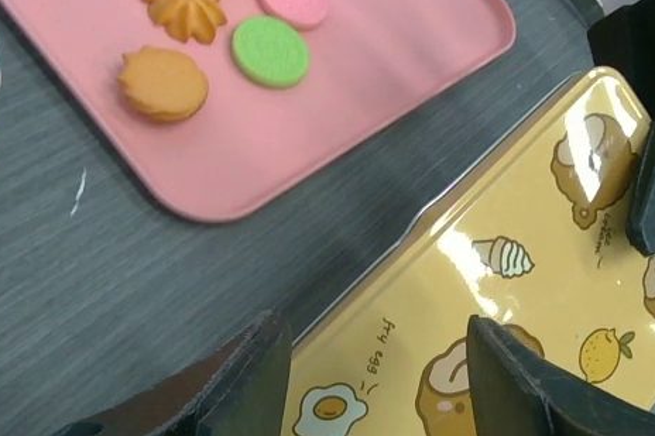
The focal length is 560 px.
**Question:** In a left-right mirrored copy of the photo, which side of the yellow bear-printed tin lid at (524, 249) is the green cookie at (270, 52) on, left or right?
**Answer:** right

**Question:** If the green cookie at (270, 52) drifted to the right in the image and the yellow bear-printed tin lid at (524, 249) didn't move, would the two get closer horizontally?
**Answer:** yes

